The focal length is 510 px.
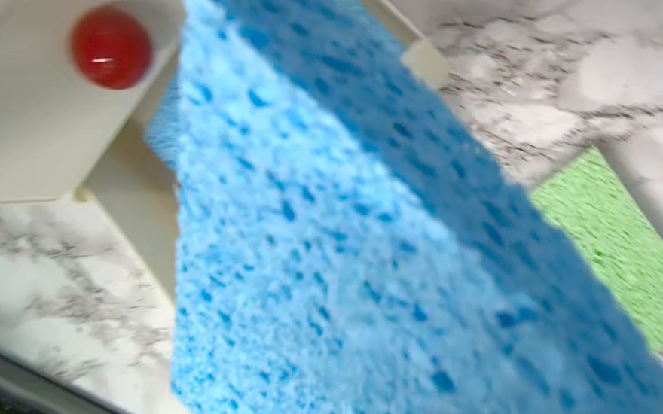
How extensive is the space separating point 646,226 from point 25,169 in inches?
12.92

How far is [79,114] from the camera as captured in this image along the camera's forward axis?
256 millimetres

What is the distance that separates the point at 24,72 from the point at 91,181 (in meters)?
0.094

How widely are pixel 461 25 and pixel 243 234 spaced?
1.016 feet

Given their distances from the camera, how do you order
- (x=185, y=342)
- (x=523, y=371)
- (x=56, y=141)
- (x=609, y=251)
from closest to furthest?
1. (x=523, y=371)
2. (x=185, y=342)
3. (x=56, y=141)
4. (x=609, y=251)

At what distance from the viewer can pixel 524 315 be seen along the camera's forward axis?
0.194 ft

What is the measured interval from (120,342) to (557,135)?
15.62 inches

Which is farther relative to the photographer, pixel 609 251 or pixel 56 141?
pixel 609 251

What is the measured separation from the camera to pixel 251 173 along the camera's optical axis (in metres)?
0.075

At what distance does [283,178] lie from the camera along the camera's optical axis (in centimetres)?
7.2

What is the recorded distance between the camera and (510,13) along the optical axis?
32.9 cm

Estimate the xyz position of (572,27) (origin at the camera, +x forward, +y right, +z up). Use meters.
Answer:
(0.310, 0.163, 0.114)

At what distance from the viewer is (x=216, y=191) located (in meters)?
0.083

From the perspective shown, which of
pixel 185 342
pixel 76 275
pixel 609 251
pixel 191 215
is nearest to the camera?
pixel 191 215

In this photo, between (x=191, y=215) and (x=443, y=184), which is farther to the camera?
(x=191, y=215)

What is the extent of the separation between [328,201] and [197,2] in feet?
0.093

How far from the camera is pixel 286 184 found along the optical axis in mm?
72

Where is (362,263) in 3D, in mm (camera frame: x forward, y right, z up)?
(70, 5, -7)

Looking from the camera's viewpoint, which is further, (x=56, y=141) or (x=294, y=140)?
(x=56, y=141)

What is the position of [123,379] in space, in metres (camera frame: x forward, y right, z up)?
(0.488, -0.166, -0.133)

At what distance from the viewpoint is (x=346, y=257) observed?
72mm

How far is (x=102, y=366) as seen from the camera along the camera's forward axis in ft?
1.641

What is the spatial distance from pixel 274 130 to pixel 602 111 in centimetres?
30.3
